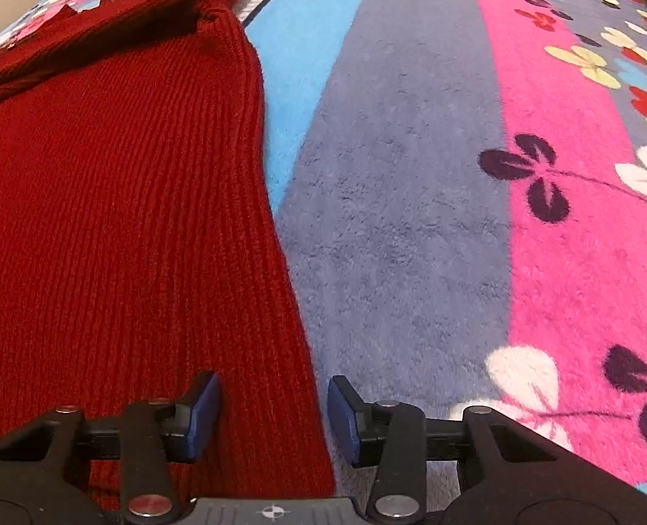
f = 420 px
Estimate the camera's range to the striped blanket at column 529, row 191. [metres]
The z-distance from the camera to the striped blanket at column 529, row 191 is 0.211 metres.

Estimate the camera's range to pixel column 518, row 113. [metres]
The z-distance from the camera to pixel column 518, row 113 is 0.249 metres.

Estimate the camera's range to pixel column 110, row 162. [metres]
The z-distance from the camera to pixel column 110, row 162 is 0.233 metres.

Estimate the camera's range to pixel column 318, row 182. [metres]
The z-distance from the camera to pixel column 318, row 182 is 0.220 metres.

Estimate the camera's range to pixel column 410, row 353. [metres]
The z-distance from the camera to pixel column 410, row 353 is 0.169 metres.

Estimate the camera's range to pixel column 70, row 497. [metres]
The z-distance from the camera to pixel column 70, row 497 is 0.049 metres.

